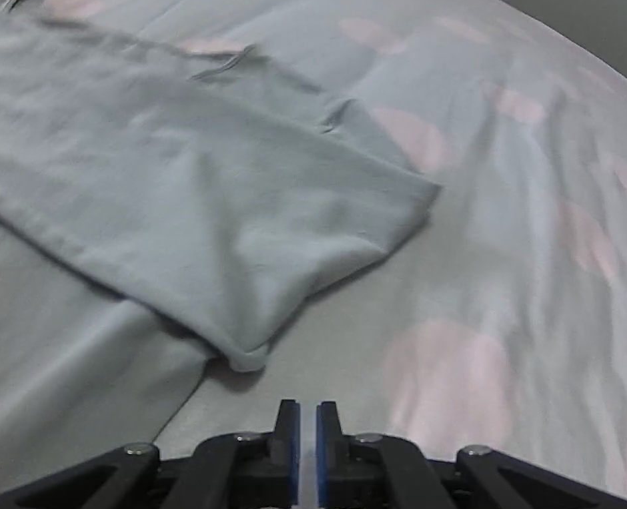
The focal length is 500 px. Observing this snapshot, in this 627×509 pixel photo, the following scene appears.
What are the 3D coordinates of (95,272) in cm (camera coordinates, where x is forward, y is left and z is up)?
(19.4, 9.1, -0.6)

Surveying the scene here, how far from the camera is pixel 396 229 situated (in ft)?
0.846

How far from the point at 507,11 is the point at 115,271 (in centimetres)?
79.7

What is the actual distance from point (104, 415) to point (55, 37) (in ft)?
0.939

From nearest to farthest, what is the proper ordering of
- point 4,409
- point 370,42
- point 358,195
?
point 4,409, point 358,195, point 370,42

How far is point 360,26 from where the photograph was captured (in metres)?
0.449

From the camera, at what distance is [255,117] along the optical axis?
0.944ft

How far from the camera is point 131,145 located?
252 mm

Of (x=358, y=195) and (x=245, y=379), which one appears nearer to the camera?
(x=245, y=379)

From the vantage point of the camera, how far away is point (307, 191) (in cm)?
25.9

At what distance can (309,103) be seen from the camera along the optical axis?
31.9 cm

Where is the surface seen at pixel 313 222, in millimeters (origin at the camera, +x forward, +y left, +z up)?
(244, 0, 16)

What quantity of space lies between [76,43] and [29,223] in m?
0.176

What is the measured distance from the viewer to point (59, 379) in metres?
0.160

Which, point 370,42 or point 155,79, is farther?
point 370,42

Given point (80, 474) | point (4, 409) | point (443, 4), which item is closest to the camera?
point (80, 474)

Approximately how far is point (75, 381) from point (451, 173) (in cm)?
25.6

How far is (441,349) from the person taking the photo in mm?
224

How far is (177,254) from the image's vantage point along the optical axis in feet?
0.675

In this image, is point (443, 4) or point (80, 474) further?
point (443, 4)

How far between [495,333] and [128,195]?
7.63 inches

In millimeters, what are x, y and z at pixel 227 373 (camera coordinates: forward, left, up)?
(186, 33, -45)

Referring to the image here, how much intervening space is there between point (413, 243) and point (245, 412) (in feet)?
0.436
